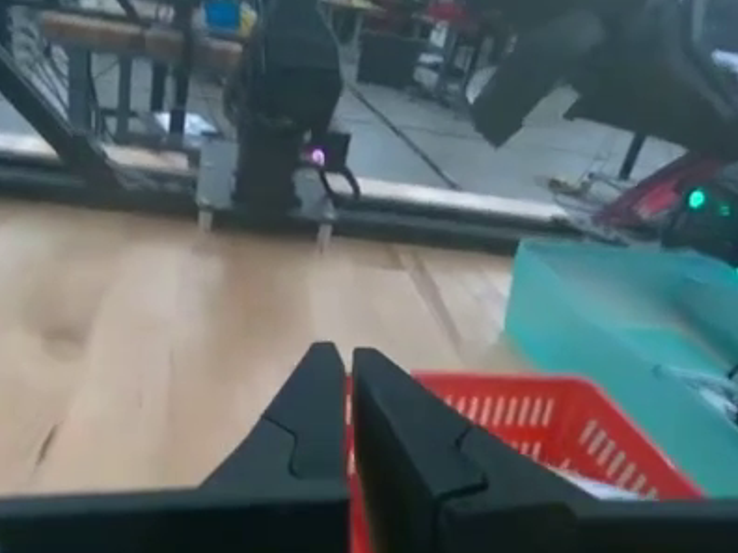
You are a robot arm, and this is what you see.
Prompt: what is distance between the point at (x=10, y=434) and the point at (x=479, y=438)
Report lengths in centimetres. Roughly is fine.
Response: Taking depth into account, the point at (x=10, y=434) and the point at (x=479, y=438) are 26 centimetres apart.

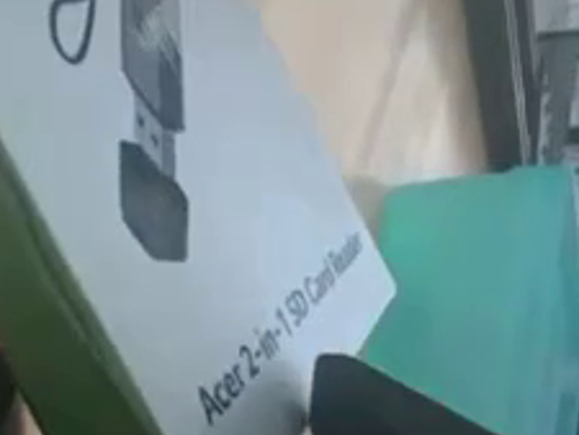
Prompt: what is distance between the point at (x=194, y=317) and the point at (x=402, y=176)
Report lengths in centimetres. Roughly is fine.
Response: Taking depth into account, the point at (x=194, y=317) and the point at (x=402, y=176) are 29 centimetres apart.

